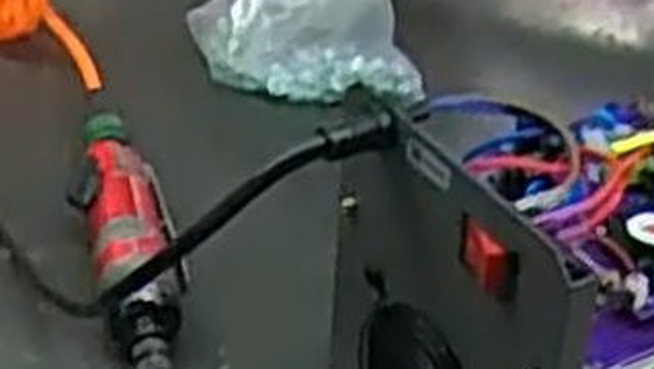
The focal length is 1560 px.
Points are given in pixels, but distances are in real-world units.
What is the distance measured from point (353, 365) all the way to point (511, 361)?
0.457 feet

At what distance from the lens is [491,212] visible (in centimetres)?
60.4

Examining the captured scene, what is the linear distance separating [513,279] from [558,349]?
31 mm

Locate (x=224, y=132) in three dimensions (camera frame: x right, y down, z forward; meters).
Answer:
(-0.068, -0.034, 1.031)

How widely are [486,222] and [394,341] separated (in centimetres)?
10.5

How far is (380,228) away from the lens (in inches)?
26.08

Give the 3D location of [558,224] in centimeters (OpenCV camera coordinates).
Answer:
(9.2, 1.6, 61.9)

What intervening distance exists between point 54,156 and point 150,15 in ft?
0.848

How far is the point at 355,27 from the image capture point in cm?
105.9

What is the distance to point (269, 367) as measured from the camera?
79.3 cm

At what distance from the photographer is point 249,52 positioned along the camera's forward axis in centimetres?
103.7

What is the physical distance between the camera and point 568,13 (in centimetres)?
117.7

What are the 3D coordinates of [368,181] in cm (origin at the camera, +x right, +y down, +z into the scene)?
(1.7, -0.1, 65.2)

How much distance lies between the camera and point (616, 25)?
1155 millimetres

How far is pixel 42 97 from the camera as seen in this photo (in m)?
0.969

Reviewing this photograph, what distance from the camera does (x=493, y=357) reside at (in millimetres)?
613
